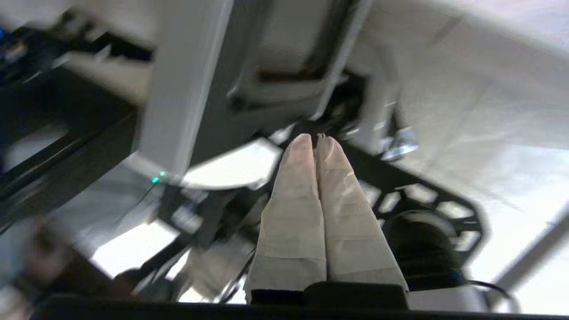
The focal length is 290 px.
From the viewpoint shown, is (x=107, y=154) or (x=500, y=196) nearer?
(x=107, y=154)

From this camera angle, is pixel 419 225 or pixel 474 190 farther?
pixel 474 190

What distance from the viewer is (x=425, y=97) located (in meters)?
1.023

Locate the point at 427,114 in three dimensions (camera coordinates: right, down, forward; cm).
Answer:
(51.3, -16.8, 103.8)

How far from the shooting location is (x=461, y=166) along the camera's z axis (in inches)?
41.21

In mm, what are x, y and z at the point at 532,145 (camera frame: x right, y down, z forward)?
(813, -53, 940)

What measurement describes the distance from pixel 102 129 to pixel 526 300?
0.510m

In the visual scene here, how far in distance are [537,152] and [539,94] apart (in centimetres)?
18.9

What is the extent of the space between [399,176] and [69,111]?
37.2cm

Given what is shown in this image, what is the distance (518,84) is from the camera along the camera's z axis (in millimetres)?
906

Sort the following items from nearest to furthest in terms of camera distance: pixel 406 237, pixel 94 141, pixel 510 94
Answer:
1. pixel 94 141
2. pixel 406 237
3. pixel 510 94

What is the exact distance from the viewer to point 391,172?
1.301 feet

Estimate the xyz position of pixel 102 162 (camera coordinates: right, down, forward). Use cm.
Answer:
(-14.2, 0.1, 22.0)

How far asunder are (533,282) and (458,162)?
0.780 metres

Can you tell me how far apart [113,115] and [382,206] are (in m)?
0.340

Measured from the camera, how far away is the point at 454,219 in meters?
0.383

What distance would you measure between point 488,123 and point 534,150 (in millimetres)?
165

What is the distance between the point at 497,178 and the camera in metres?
1.012

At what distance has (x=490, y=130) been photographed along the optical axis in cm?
97.6

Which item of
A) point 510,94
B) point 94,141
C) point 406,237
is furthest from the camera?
point 510,94

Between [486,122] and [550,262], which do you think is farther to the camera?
[486,122]

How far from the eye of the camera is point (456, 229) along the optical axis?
0.380 metres

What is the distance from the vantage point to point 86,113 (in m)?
0.216
